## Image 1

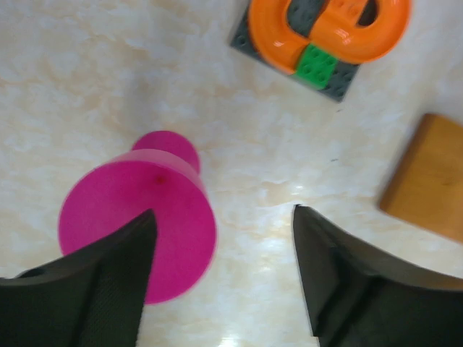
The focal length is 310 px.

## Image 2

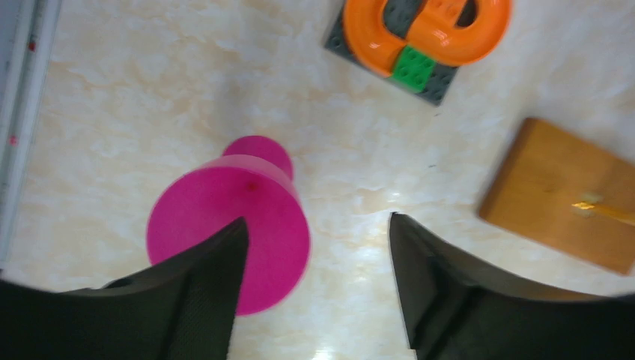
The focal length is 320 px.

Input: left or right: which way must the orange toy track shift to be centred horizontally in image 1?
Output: Left.
